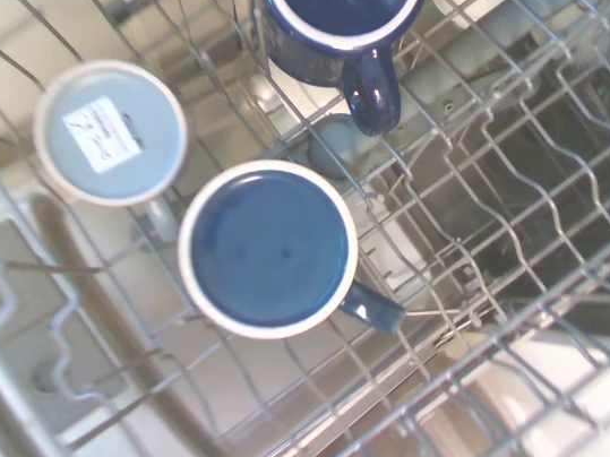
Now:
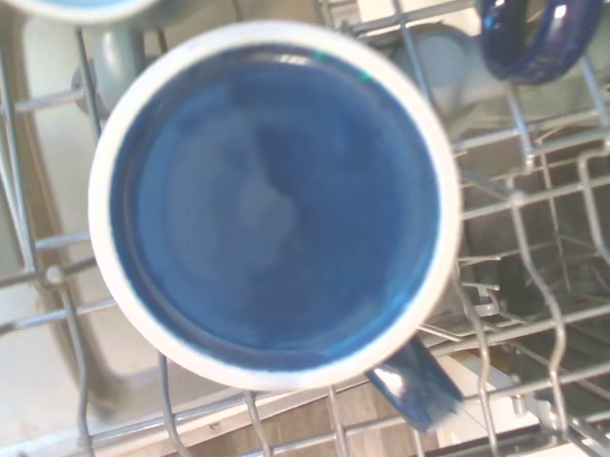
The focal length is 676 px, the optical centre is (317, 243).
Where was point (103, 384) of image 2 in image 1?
[213, 446]
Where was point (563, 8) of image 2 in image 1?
[377, 91]
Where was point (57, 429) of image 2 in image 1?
out of view
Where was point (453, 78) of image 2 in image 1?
[348, 143]
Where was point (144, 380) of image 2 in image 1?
[241, 433]
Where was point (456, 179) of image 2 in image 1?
[343, 201]
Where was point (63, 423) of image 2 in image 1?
out of view
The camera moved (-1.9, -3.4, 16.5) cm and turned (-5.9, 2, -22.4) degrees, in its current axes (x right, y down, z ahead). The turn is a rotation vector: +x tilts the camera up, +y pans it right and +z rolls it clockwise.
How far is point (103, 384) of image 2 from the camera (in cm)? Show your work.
In image 1: (213, 446)
Lens distortion: small
Corrected for the turn = (213, 446) rotated by (5.9, -2, 22.4) degrees = (136, 317)
Disparity in y = 317 - 384 = -67 px
Pixels from centre = 317 - 243 = 74 px
Depth = (focal length · move down - pixels from centre · move ahead) / disparity = (676 · (-3.4) - 74 · 16.5) / (-67) = (-2298.4 - 1221) / (-67) = -3519.4 / (-67) = 52.5 cm
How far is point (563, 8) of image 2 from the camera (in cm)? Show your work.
In image 1: (377, 91)
Lens distortion: small
Corrected for the turn = (377, 91) rotated by (5.9, -2, 22.4) degrees = (423, 49)
Disparity in x = 423 - 563 = -140 px
Pixels from centre = 423 - 317 = 106 px
Depth = (focal length · move right - pixels from centre · move ahead) / disparity = (676 · (-1.9) - 106 · 16.5) / (-140) = (-1284.4 - 1749) / (-140) = -3033.4 / (-140) = 21.7 cm
